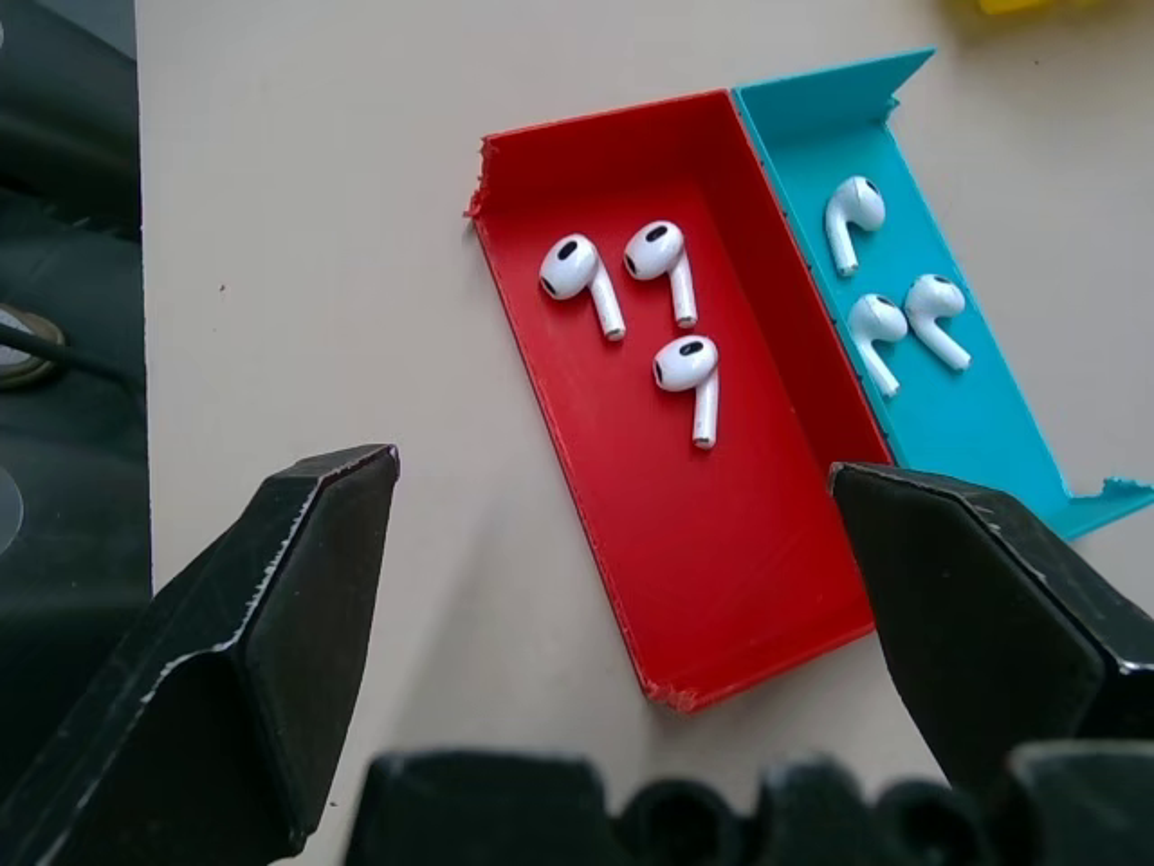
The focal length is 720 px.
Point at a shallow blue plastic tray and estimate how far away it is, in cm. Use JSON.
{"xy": [963, 424], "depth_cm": 21.7}
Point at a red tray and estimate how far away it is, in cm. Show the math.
Pixel: (718, 545)
Edge pixels: (599, 116), (799, 663)
Span in pixels = √((799 - 599)² + (663 - 116)²) = 582 px
True span ≈ 14.6 cm
Distance = focal length × true span / span in pixels = 720 × 14.6 / 582 = 18.1 cm
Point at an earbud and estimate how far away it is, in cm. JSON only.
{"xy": [570, 266], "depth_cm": 19.5}
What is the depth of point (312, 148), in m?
0.208
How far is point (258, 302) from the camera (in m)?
0.193
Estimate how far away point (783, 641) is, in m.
0.180
